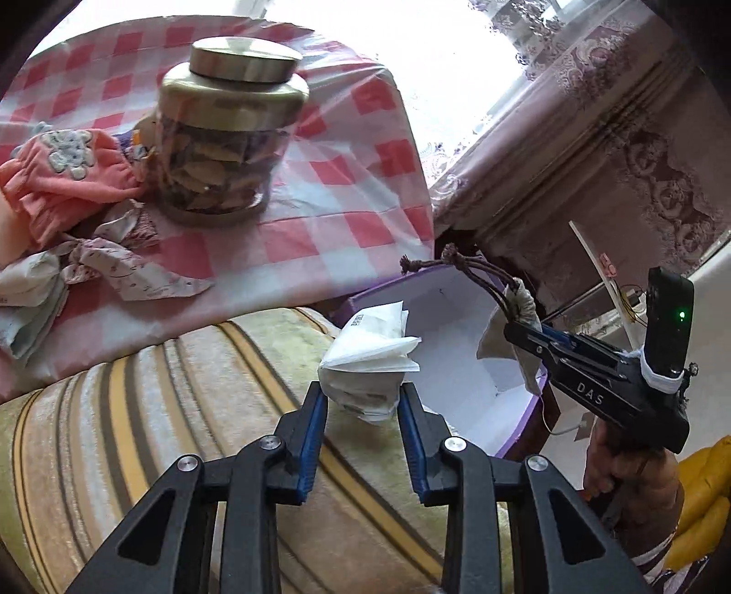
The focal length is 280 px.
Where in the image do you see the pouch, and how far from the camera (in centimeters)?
(525, 306), 20.1 centimeters

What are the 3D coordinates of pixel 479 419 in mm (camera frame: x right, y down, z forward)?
(199, 175, 423)

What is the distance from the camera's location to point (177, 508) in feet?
0.143

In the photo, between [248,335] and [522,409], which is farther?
[522,409]

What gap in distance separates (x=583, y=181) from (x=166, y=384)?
1811 mm

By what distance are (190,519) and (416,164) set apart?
0.453 m

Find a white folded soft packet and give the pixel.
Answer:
(369,360)

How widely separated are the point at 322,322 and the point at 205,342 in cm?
9.9

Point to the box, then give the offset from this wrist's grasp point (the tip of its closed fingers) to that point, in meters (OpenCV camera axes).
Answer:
(457, 365), offset (0.167, 0.051, 0.332)

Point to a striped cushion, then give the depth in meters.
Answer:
(160, 411), 0.105 meters

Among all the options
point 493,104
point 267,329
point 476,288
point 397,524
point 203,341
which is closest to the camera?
point 397,524

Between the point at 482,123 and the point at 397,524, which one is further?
the point at 482,123

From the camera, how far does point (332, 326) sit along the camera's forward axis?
0.781ft

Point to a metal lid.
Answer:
(245, 62)

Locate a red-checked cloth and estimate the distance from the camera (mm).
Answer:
(356, 192), 363 mm

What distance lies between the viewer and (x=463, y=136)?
3.307 feet

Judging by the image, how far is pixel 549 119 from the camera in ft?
2.263

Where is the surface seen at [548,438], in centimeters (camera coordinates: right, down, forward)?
(109.9, 71.9, 126.8)

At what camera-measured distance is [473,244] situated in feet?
5.829

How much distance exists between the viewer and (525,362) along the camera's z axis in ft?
0.669

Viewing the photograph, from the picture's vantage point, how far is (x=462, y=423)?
15.90 inches

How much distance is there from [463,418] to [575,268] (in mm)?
1660

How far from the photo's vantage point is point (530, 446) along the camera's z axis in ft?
3.990
